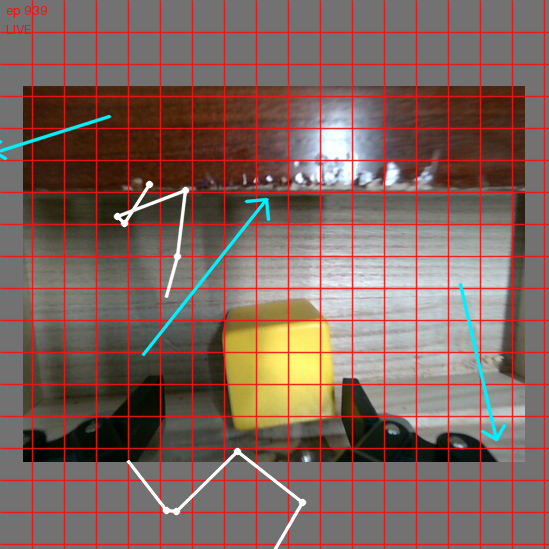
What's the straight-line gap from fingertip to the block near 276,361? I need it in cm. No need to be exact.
4cm away.
